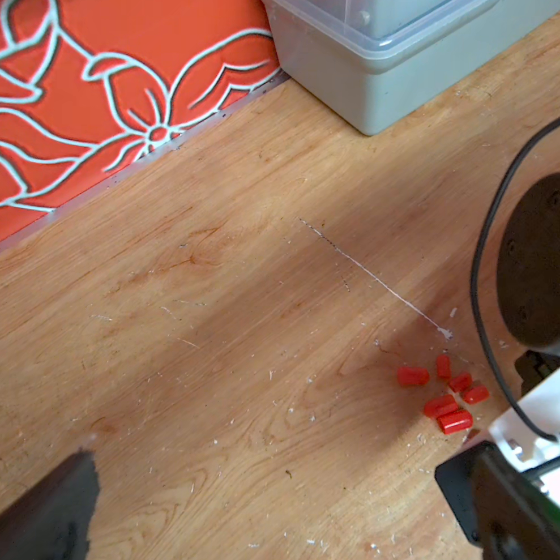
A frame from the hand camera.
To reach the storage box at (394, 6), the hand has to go right.
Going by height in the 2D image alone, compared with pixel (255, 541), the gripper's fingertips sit higher.
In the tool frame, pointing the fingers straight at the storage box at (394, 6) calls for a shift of 0.101 meters right and 0.118 meters up.
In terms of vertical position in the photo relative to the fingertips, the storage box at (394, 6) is further up.
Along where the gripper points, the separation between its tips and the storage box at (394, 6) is 0.319 meters.
